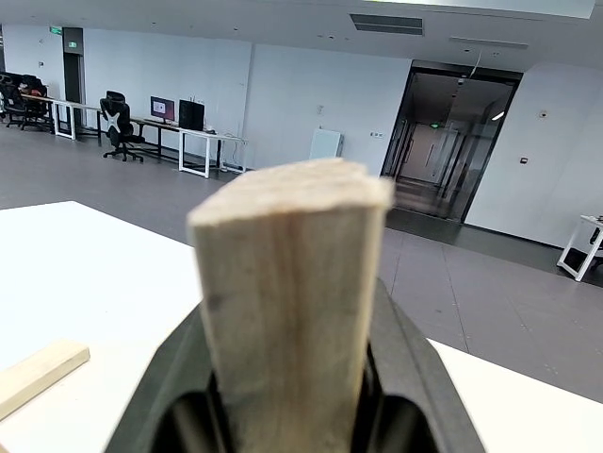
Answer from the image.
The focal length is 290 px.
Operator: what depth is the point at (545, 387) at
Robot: I'd estimate 37.8 cm.
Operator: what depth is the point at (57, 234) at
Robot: I'd estimate 52.0 cm.
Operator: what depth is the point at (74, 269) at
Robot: I'd estimate 43.8 cm.
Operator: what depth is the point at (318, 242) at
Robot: I'd estimate 4.9 cm.
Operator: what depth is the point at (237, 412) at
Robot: I'd estimate 6.1 cm.
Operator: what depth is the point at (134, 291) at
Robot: I'd estimate 41.5 cm.
